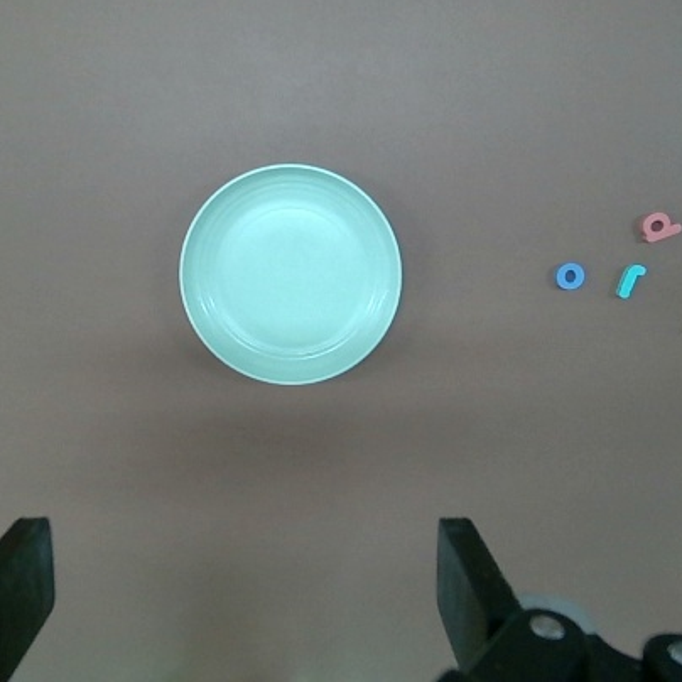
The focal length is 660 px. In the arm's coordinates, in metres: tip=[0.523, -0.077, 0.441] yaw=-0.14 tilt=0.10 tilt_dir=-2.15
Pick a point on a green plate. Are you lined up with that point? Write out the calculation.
Green plate: at (289, 267)
Going straight down, the gripper lands at: (298, 266)
Gap right in the image ≈ -0.008 m
Gap up in the image ≈ -0.001 m
Image right, in the arm's axes = (cos(yaw), sin(yaw)) = (cos(-0.14), sin(-0.14)) = (0.990, -0.140)
Image up, in the arm's axes = (-sin(yaw), cos(yaw)) = (0.140, 0.990)
Move = gap right * image right + gap up * image up = -0.008 * (0.990, -0.140) + (-0.001) * (0.140, 0.990) = (-0.008, 0.000) m
Goal = tip + move = (0.523, -0.077) + (-0.008, 0.000) = (0.515, -0.077) m
Distance to move = sqrt((-0.008)^2 + 0.000^2) = 0.008 m
Lined up (within 0.02 m)? 0.008 < 0.02, so yes
